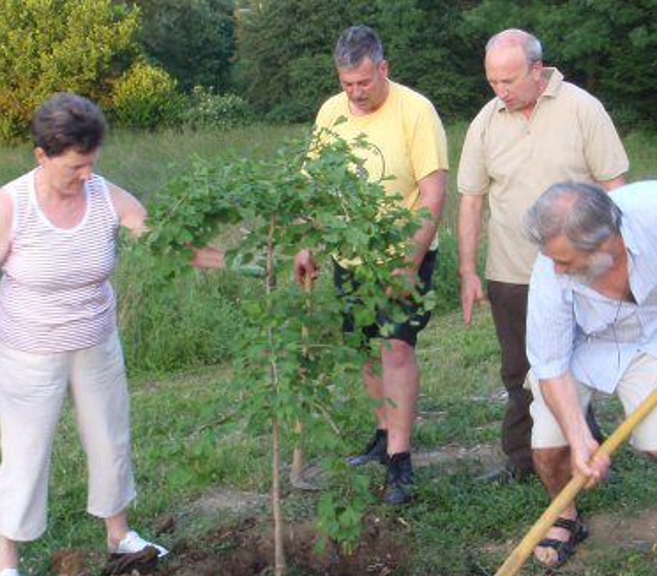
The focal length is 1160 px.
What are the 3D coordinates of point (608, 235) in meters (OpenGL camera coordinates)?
(0.84, 0.15, -3.50)

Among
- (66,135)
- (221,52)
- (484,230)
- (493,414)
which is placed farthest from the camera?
(221,52)

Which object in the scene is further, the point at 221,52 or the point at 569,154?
the point at 221,52

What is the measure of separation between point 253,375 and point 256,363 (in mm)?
42

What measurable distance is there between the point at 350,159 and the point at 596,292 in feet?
2.98

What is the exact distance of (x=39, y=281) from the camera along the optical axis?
3.84 meters

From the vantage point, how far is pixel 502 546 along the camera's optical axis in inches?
171

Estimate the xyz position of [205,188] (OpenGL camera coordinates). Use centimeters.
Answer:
(-37, 30, -355)

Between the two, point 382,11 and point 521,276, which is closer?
point 521,276

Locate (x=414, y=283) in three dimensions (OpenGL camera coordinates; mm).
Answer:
(295, 14, -4014)

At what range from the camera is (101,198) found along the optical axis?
3947 mm

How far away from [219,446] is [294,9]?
90.7 ft

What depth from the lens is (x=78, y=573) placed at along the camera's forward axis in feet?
13.8

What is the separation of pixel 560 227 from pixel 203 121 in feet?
86.1

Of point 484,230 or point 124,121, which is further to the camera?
point 124,121

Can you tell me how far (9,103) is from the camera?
28855 millimetres

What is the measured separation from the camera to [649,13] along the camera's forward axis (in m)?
25.3

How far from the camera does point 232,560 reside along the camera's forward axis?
4168 millimetres

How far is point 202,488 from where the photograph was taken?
517 cm

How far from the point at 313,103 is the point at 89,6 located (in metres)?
6.14

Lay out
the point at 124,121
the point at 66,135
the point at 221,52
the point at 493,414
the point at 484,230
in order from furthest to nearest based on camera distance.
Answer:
the point at 221,52
the point at 124,121
the point at 484,230
the point at 493,414
the point at 66,135

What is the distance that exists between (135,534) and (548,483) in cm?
158

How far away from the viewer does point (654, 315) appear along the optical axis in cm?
391
